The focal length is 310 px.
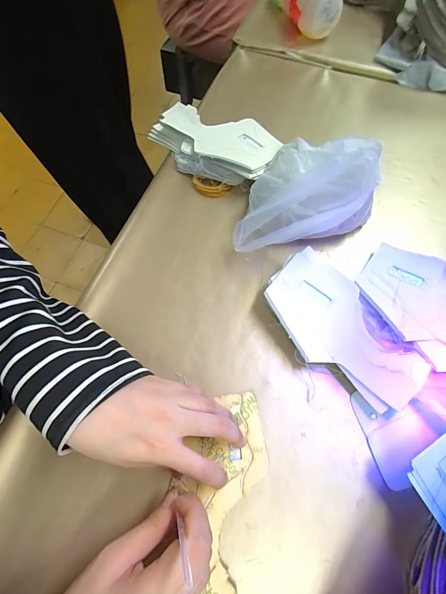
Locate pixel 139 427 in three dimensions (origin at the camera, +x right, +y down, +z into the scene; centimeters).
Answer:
(-6.3, 9.8, 23.3)

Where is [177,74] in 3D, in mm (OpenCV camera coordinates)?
(-136, -659, 920)

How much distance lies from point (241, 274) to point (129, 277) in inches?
5.09

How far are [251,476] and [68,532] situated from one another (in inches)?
6.56

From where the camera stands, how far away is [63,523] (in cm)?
27.1

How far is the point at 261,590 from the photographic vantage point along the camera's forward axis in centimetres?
24.8

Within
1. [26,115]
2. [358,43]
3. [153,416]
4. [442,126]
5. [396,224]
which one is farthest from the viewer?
[26,115]

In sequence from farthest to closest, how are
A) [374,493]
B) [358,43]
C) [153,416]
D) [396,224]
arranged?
[358,43] → [396,224] → [374,493] → [153,416]

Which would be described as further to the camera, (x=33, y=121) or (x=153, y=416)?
(x=33, y=121)

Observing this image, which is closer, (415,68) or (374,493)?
(374,493)

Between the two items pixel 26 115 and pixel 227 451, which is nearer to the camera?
pixel 227 451

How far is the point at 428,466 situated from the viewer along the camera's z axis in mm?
236

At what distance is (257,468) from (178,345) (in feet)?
0.456

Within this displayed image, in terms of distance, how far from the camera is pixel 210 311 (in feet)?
1.132

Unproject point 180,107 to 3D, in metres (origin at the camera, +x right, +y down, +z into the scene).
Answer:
(-0.060, -0.267, 0.438)

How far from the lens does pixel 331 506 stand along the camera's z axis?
0.268 metres

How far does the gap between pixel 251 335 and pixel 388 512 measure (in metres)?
0.193

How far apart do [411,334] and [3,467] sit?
408 mm

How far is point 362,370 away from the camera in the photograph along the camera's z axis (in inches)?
11.61

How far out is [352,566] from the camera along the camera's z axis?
9.93 inches

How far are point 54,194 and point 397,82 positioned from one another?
1243 millimetres

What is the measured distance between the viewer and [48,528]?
10.60 inches

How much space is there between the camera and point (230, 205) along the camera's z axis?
39.3cm
